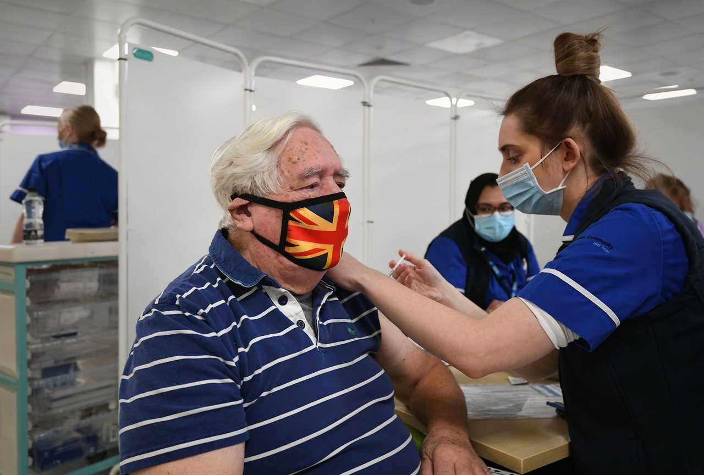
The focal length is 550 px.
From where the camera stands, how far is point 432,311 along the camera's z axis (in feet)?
4.01

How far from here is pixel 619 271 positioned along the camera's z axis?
111 cm

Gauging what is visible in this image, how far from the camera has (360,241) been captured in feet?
11.7

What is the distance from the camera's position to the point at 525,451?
1265 mm

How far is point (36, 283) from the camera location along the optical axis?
2.63 metres

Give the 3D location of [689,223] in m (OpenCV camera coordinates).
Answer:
(0.71, -0.03, 1.16)

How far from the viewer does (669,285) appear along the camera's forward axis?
114 centimetres

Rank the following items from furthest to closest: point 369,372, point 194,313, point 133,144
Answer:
point 133,144 → point 369,372 → point 194,313

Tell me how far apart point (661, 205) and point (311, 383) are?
0.82m

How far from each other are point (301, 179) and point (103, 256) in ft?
6.15

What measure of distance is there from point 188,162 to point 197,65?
0.48 metres

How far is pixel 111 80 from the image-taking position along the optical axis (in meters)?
7.38

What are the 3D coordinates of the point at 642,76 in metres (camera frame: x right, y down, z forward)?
(4.47, -2.48, 8.52)

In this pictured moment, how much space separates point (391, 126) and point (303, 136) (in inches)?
99.2

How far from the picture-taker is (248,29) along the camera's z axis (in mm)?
6180

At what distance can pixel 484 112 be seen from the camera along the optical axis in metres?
4.35

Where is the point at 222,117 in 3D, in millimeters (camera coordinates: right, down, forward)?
(-667, -618, 2846)

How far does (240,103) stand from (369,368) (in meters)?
1.99

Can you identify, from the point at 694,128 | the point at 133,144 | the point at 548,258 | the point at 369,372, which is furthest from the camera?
the point at 694,128

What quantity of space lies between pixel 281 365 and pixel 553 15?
579 cm

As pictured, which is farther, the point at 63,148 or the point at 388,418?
the point at 63,148

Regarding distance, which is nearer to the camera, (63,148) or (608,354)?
(608,354)

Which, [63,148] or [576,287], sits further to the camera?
[63,148]
